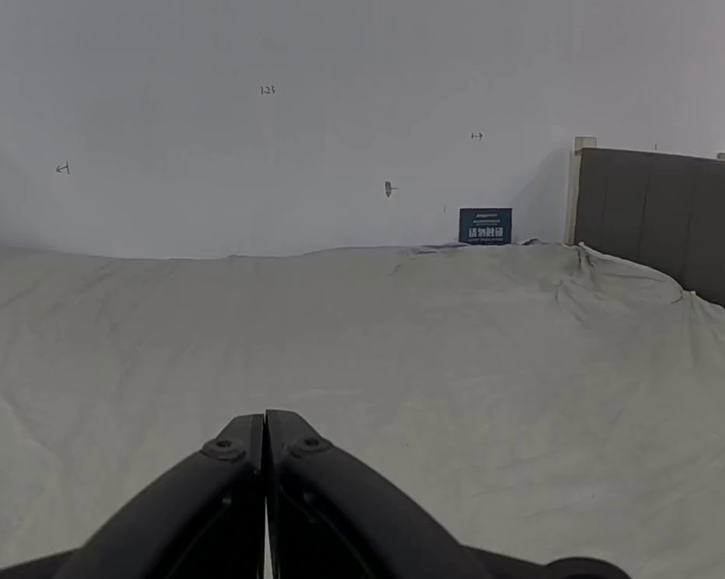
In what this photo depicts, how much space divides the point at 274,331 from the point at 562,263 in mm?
756

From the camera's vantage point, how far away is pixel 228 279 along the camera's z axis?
98.7cm

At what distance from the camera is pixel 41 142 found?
1047 mm

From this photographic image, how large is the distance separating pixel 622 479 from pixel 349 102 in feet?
3.587

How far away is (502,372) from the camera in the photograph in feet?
2.031

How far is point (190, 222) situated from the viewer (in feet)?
3.935

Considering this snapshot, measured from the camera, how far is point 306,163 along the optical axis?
119.8cm

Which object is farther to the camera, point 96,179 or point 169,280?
point 96,179

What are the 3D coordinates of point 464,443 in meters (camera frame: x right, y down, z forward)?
(0.119, 0.173, 0.481)

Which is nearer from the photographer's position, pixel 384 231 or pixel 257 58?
pixel 257 58

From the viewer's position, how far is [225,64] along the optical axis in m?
1.072

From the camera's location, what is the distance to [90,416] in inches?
17.87

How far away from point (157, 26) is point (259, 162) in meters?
0.509

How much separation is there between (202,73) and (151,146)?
10.26 inches

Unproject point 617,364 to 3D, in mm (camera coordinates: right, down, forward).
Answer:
(392, 122, 614)

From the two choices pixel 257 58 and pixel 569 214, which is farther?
pixel 569 214

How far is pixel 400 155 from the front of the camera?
123.2 cm

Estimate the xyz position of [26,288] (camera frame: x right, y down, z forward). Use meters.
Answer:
(-0.746, 0.022, 0.799)

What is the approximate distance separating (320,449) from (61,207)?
1403 mm

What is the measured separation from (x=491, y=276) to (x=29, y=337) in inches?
37.28

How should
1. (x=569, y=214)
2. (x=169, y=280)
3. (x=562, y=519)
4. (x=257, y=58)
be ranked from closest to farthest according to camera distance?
(x=562, y=519) < (x=169, y=280) < (x=257, y=58) < (x=569, y=214)

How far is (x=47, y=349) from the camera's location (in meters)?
0.576

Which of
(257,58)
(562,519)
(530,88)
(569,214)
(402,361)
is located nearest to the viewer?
(562,519)
